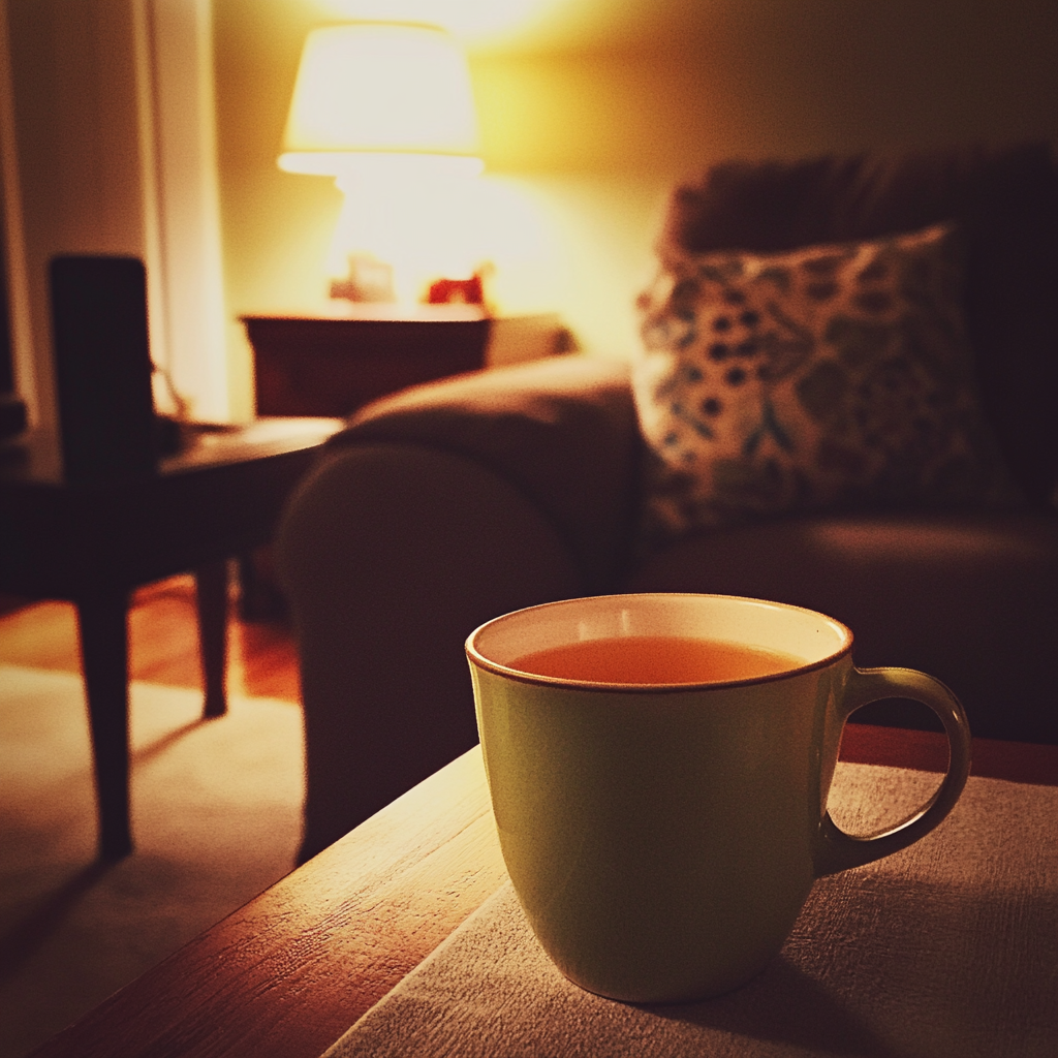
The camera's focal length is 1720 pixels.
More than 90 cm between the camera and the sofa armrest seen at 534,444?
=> Yes
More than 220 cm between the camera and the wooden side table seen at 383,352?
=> Yes
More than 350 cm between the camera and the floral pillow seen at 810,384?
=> No
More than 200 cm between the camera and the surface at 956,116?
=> Yes
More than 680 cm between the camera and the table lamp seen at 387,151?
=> No
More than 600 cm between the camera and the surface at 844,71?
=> No
